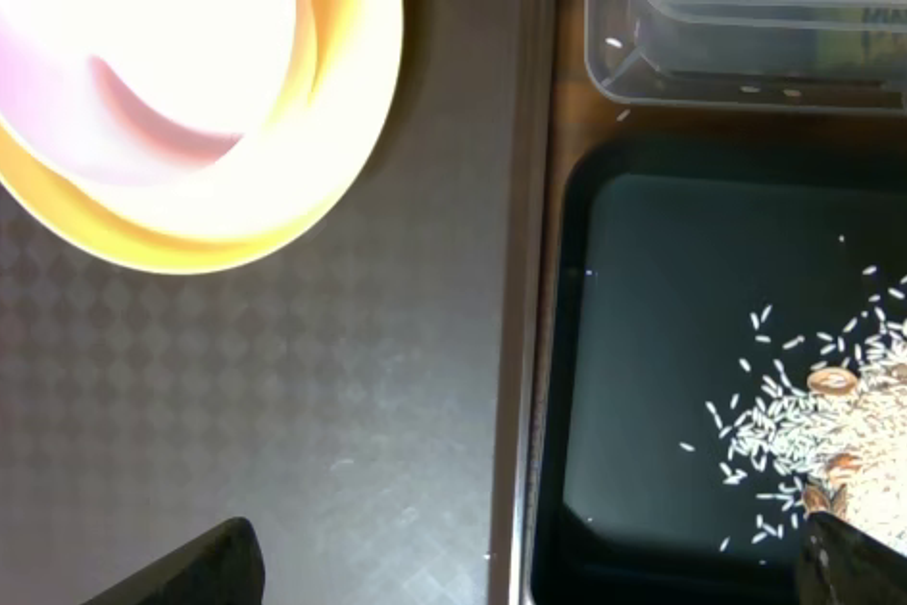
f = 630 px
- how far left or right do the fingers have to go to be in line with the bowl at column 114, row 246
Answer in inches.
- Left by 6.5 inches
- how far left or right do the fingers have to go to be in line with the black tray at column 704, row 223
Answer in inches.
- Right by 2.8 inches
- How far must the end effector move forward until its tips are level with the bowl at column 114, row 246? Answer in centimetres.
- 17.4 centimetres
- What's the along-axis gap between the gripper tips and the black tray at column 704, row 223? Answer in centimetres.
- 16.9 centimetres
